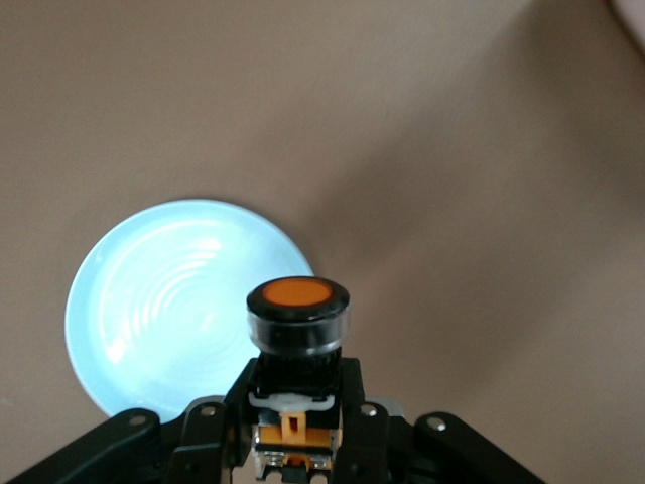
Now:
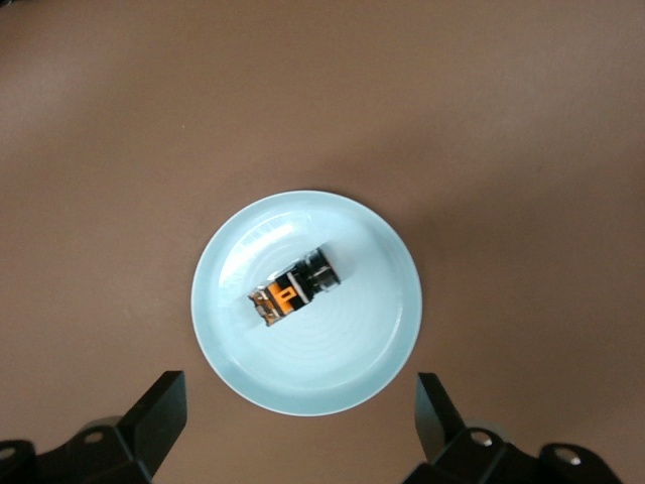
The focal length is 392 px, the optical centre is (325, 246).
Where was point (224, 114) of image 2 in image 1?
[41, 153]
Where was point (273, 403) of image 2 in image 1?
hidden
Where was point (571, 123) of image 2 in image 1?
[401, 61]
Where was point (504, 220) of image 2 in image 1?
[370, 173]
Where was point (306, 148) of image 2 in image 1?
[146, 163]
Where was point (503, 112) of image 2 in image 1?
[333, 68]
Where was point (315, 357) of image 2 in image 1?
[231, 372]
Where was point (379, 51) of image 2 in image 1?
[188, 41]
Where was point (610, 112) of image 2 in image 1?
[432, 42]
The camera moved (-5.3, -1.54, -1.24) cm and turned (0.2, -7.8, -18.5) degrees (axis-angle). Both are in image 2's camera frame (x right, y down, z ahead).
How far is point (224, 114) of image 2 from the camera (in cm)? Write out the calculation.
Same point in image 1: (41, 153)
Lens distortion: small
With the camera's turn undone = (41, 153) rotated by (-0.2, 7.8, 18.5) degrees = (154, 91)
Disparity in x = 154 - 224 = -70 px
Pixels from centre = 154 - 325 = -171 px
Depth = (focal length × move right - pixels from centre × move ahead) / disparity = (392 × (-5.3) - (-171) × (-1.24)) / (-70) = (-2077.6 - 212.04) / (-70) = -2289.64 / (-70) = 32.7 cm
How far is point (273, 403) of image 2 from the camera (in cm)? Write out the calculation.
Same point in image 1: hidden, so can't triangulate
Estimated depth ≈ 32.7 cm
